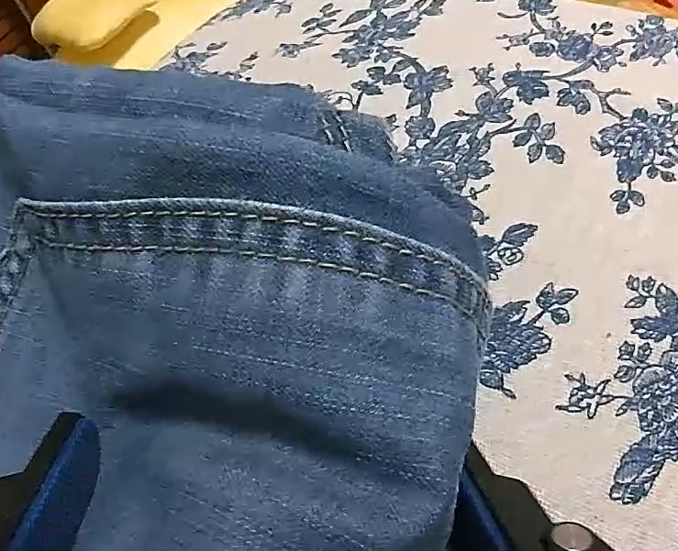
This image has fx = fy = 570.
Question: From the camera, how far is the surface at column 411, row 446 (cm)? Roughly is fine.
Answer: 9 cm

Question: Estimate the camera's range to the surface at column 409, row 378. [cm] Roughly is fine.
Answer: 9 cm

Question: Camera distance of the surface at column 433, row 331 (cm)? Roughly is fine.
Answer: 9 cm

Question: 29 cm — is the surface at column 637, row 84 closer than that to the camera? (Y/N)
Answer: Y

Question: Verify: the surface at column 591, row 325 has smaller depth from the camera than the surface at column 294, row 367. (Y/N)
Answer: N

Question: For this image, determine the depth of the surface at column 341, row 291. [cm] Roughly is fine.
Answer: 9 cm

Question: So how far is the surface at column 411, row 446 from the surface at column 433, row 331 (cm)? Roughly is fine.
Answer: 2 cm

